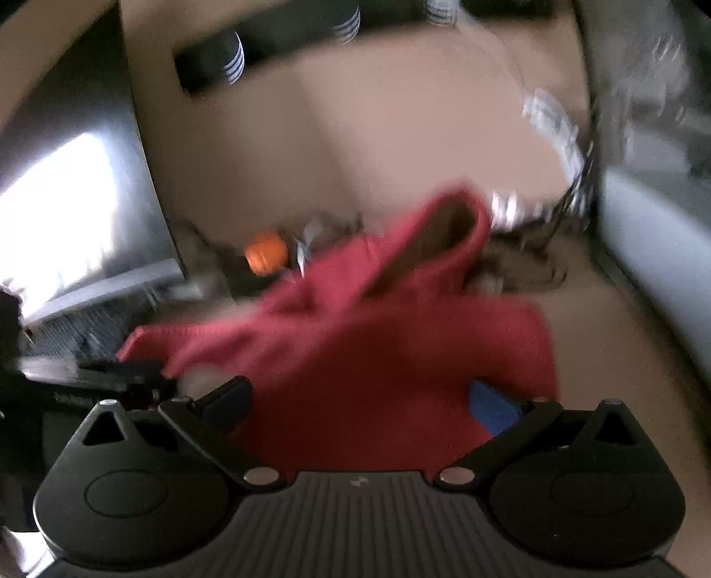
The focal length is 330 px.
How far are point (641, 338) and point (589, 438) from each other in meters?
0.22

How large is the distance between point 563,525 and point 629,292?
0.955 ft

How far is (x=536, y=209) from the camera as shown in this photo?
0.952 feet

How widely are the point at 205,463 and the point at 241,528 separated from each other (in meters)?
0.03

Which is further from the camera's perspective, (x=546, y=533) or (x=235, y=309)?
(x=235, y=309)

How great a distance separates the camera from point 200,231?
17.65 inches

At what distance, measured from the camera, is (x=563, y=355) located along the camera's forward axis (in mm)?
218

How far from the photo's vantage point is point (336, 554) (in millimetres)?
39

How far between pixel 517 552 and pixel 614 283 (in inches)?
12.10

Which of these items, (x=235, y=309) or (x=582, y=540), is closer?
(x=582, y=540)

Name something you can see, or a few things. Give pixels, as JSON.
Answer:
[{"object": "keyboard", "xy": [76, 329]}]

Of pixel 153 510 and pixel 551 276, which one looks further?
pixel 551 276

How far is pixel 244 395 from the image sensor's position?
0.11m

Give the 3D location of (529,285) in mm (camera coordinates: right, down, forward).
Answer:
(157, -14, 284)

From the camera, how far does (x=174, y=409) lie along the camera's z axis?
77 millimetres

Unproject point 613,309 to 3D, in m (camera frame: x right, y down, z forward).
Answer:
(0.222, 0.008, 0.232)

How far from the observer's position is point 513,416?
0.285 feet

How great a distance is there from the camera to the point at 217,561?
0.112 feet
